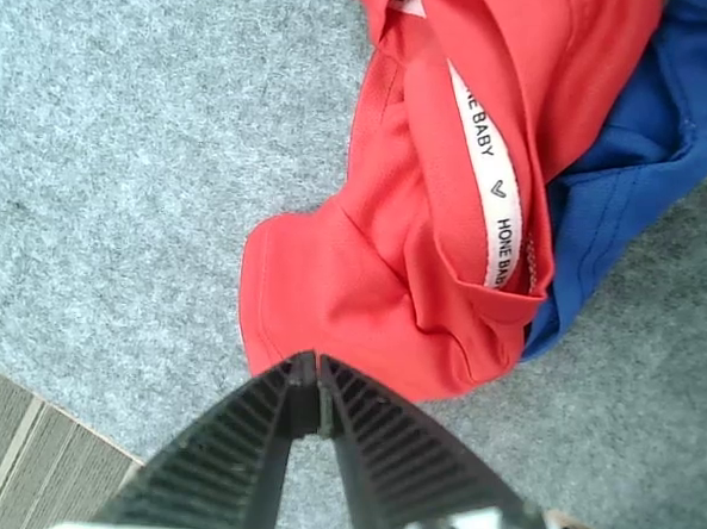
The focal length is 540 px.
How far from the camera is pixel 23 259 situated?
248mm

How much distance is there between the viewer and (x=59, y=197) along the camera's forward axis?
0.792ft

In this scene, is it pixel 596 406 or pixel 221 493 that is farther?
pixel 596 406

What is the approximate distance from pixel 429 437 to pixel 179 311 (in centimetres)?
16.9

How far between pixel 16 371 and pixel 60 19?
16.1cm

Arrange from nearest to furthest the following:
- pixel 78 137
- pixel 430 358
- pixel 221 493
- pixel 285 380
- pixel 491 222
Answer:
pixel 221 493 → pixel 285 380 → pixel 491 222 → pixel 430 358 → pixel 78 137

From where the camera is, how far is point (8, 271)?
24.9 cm

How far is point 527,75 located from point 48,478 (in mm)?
1210

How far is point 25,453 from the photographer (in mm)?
1036

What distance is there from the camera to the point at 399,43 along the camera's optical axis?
0.19 m

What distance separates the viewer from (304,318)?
0.629 ft

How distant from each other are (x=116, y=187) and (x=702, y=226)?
0.24 meters

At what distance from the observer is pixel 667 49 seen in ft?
0.52

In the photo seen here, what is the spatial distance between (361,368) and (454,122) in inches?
3.72

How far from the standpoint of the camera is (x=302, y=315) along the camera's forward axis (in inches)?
7.57

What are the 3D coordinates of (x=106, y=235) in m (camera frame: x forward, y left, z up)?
(0.240, 0.110, 0.013)

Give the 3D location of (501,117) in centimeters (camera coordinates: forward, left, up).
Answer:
(14.0, -3.8, 3.8)

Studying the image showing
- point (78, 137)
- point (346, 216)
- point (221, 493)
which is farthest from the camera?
point (78, 137)

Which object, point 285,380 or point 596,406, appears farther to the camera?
point 596,406

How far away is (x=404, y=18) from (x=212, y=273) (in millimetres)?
128

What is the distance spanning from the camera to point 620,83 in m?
0.14

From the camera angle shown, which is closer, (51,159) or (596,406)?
(596,406)

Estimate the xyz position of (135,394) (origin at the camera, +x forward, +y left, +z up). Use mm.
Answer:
(248, 101, -60)
